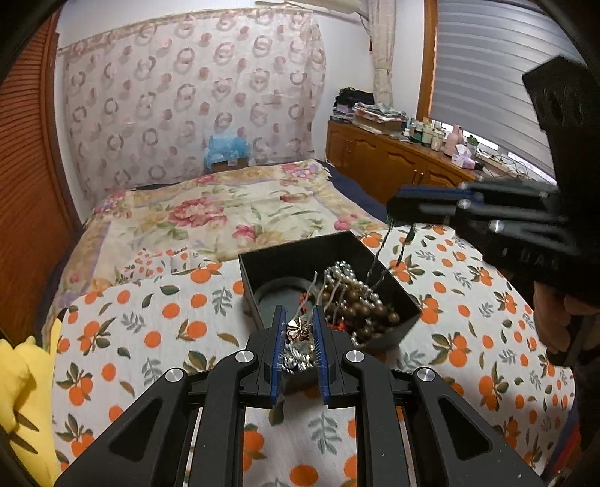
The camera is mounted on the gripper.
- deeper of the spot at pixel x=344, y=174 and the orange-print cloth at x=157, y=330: The spot at pixel x=344, y=174.
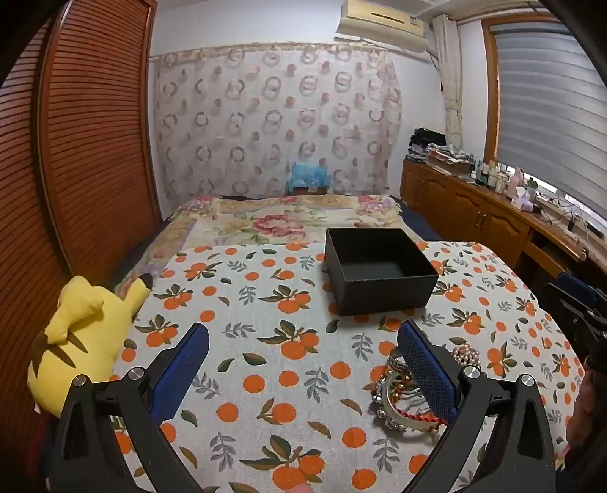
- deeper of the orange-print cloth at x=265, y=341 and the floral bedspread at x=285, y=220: The floral bedspread.
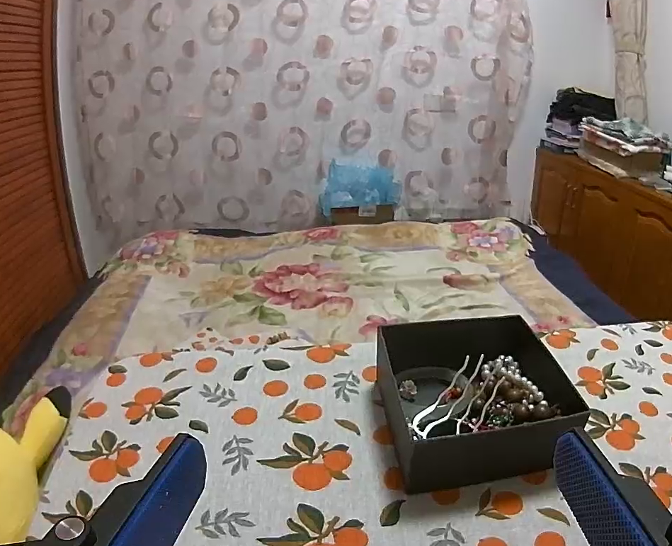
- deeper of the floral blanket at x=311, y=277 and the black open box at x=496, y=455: The floral blanket.
